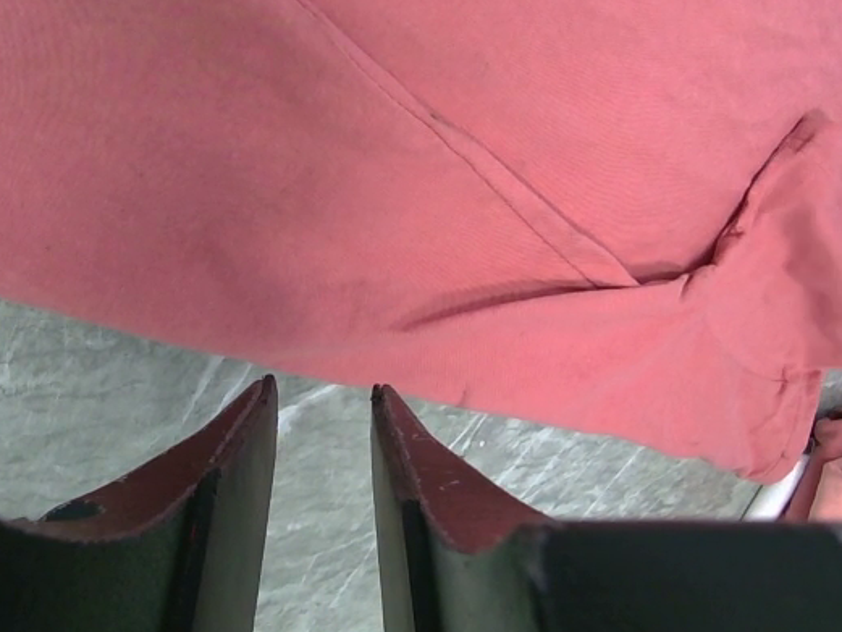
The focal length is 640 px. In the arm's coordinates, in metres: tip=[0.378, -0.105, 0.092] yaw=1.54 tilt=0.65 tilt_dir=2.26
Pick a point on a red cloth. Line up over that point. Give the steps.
Red cloth: at (445, 164)
Where the gripper would land: (214, 277)
Error right in the image ~ 0.088 m
Error up in the image ~ 0.030 m
Image right, in the arm's axes = (cos(yaw), sin(yaw)) = (cos(1.54), sin(1.54)) = (0.031, 1.000)
Image up, in the arm's axes = (-sin(yaw), cos(yaw)) = (-1.000, 0.031)
Move = error right * image right + error up * image up = 0.088 * (0.031, 1.000) + 0.030 * (-1.000, 0.031) = (-0.027, 0.089) m
Target = tip + move = (0.378, -0.105) + (-0.027, 0.089) = (0.351, -0.016) m
Length of the move = sqrt((-0.027)**2 + 0.089**2) = 0.093 m
Lined up to begin with (within 0.02 m)? 0.093 >= 0.02, so no
